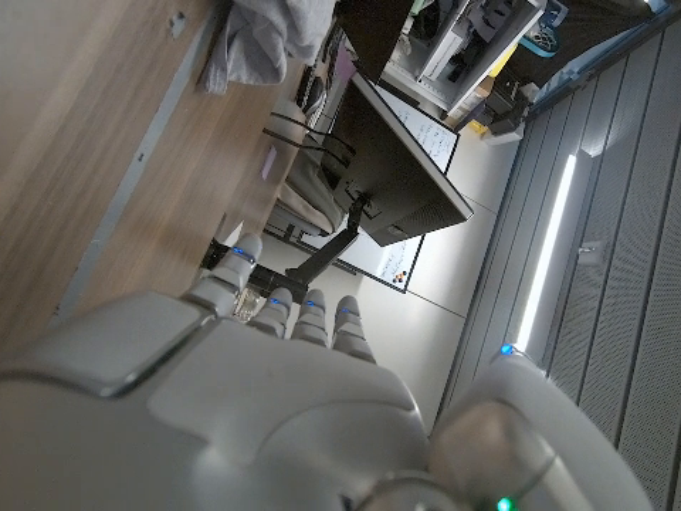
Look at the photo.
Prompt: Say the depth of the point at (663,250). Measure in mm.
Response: approx. 1258 millimetres

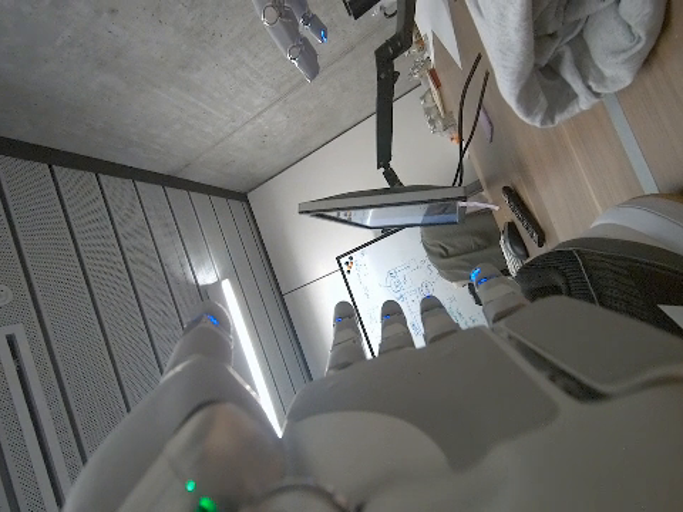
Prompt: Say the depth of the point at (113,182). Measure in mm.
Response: approx. 1644 millimetres

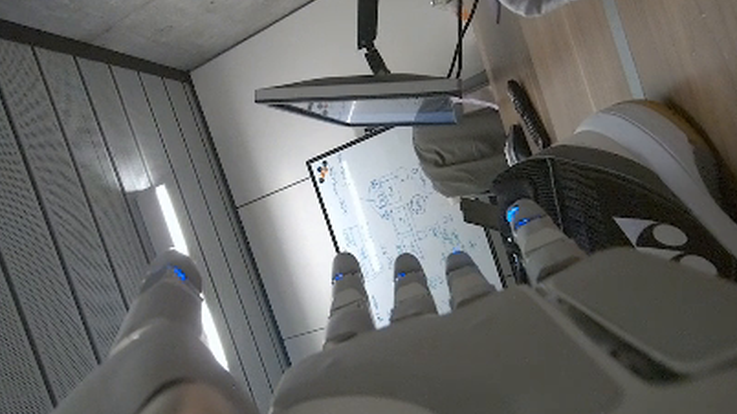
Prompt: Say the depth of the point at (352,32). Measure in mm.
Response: approx. 2410 millimetres

